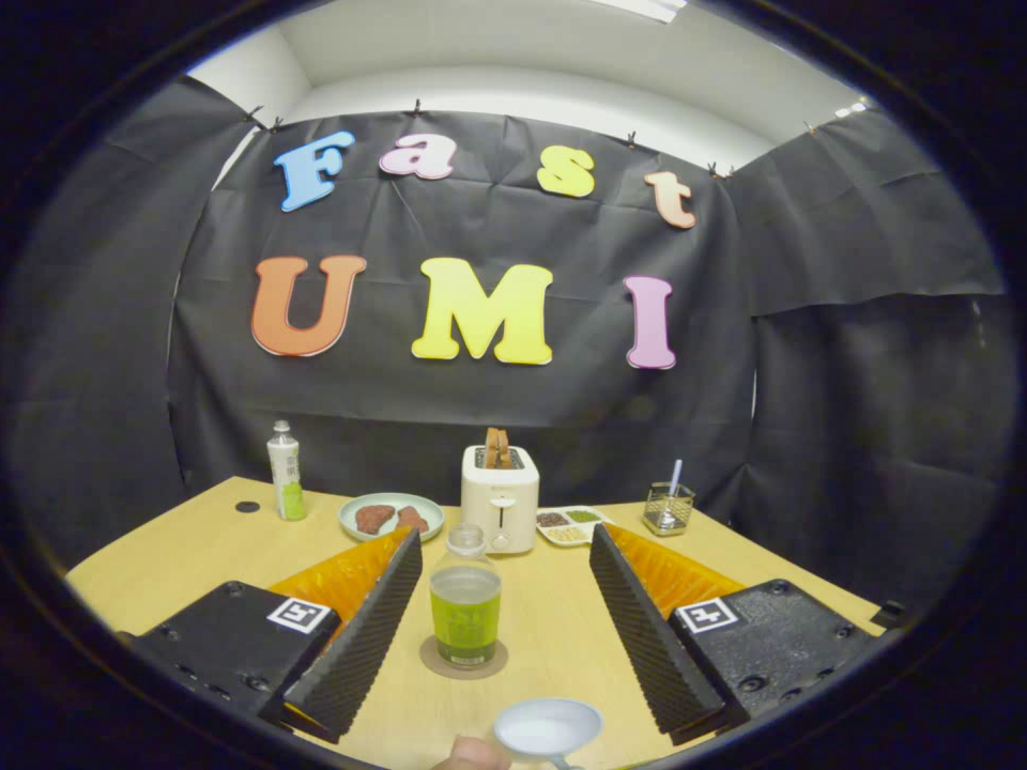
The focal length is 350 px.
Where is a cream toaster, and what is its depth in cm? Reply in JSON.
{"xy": [500, 477], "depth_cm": 52.3}
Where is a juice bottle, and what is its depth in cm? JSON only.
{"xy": [466, 584], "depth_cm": 22.9}
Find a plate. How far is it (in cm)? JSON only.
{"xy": [386, 498], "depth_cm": 67.5}
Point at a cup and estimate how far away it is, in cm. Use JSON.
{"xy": [667, 514], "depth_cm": 60.1}
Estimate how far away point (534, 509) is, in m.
0.537
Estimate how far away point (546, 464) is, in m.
0.842
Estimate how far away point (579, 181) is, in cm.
85.1
